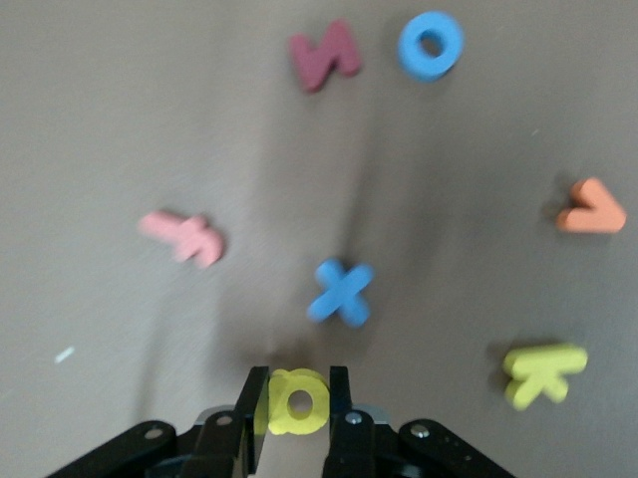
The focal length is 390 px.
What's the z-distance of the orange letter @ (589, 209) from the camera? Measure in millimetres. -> I'd estimate 164mm.
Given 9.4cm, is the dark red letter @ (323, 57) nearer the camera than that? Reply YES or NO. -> NO.
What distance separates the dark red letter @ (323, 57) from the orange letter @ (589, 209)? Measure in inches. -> ~5.1in
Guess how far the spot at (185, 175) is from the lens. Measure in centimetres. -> I'd say 16.2cm.
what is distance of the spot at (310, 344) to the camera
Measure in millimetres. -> I'd say 169mm.
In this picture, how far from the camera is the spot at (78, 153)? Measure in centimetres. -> Approximately 16.0cm.
